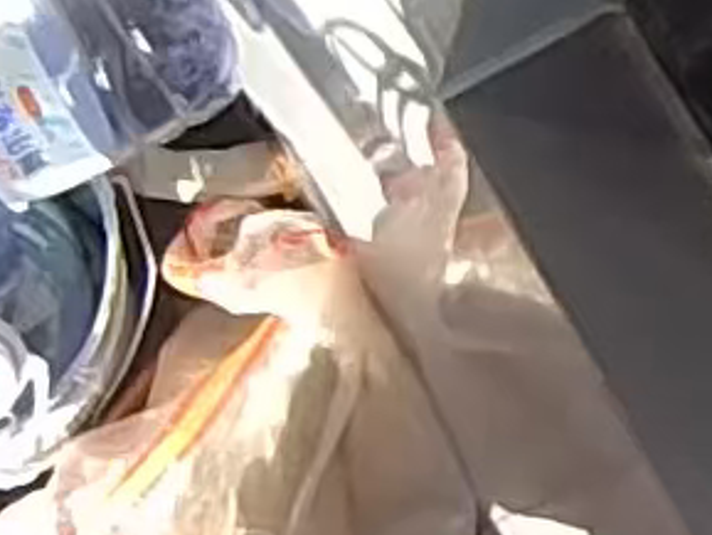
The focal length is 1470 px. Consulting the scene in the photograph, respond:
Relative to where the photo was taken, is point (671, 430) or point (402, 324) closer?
point (671, 430)

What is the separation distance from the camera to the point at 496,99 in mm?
688

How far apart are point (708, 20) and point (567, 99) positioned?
70mm

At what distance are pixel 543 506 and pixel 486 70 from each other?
58.0cm

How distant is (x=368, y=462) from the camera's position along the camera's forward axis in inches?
47.39

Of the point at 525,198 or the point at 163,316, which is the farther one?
the point at 163,316

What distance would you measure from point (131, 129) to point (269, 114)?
0.620ft

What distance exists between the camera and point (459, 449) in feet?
3.786

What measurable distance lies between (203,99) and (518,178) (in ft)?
1.083

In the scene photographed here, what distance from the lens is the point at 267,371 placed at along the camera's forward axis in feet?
3.761

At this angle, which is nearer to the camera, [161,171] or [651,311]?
[651,311]

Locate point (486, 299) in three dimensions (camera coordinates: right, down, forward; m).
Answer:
(0.102, 0.026, 1.170)

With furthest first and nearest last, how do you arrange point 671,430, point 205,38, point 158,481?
1. point 158,481
2. point 205,38
3. point 671,430

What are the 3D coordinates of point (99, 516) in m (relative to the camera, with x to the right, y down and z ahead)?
(-0.197, 0.192, 1.110)

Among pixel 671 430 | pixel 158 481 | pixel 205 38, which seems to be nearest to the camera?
pixel 671 430

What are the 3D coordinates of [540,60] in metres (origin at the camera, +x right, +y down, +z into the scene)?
(0.084, -0.094, 0.689)

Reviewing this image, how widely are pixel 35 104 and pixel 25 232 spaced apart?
0.497 feet

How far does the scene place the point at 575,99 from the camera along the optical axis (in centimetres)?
69.1

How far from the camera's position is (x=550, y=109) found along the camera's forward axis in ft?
2.266

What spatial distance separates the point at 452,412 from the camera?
1.153 meters

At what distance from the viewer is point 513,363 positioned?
3.856 ft

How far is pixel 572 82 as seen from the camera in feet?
2.267

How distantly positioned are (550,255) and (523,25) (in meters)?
0.103
